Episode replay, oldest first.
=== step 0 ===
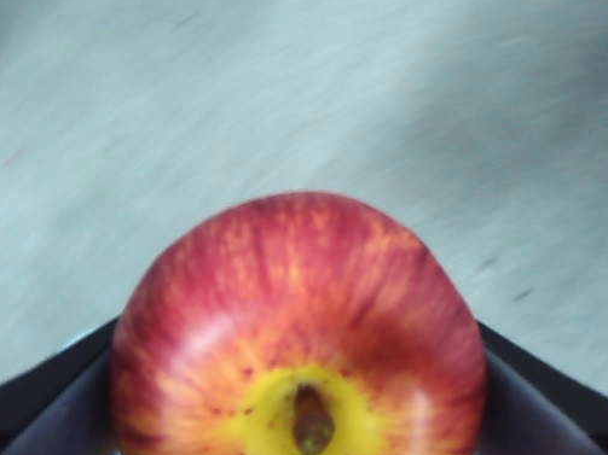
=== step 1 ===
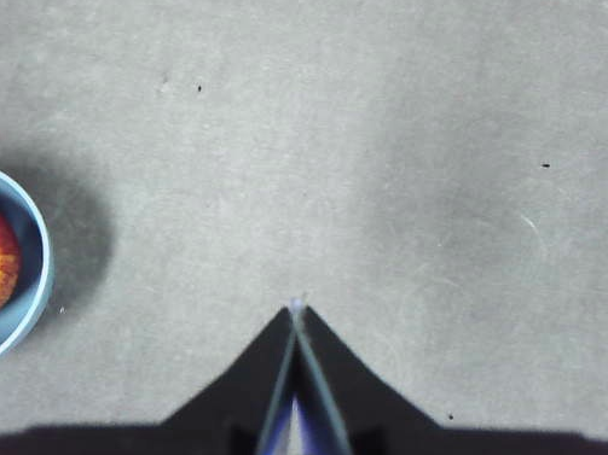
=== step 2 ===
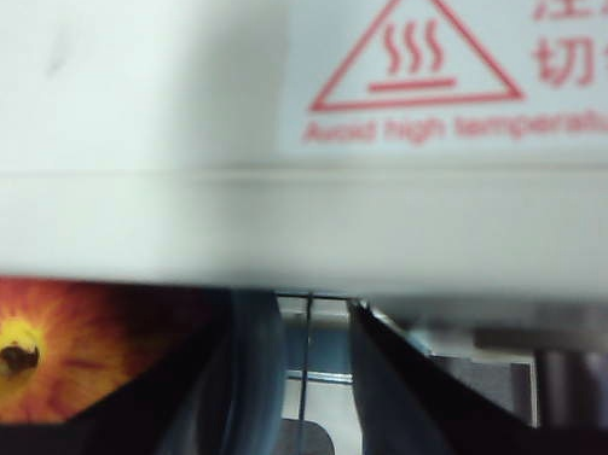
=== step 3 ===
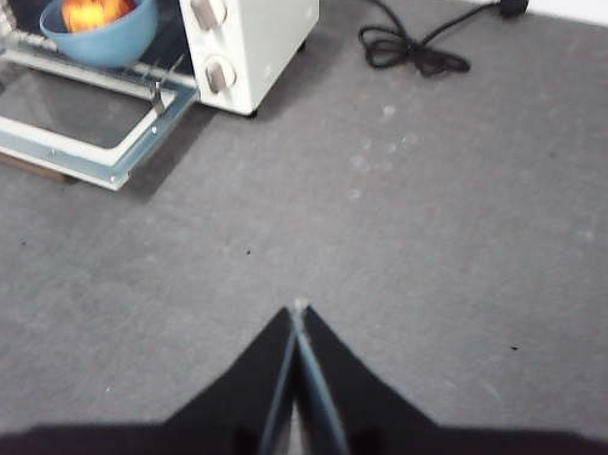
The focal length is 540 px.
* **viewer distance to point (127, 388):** 0.442 meters.
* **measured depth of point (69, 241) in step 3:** 0.531 meters.
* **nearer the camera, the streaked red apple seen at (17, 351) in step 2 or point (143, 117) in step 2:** Point (143, 117) in step 2.
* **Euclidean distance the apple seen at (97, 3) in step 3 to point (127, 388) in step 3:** 0.362 meters.
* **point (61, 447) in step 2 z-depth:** 0.055 meters.
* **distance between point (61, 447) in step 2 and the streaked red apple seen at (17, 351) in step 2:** 0.088 meters.
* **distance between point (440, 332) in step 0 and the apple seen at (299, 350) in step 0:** 0.024 meters.
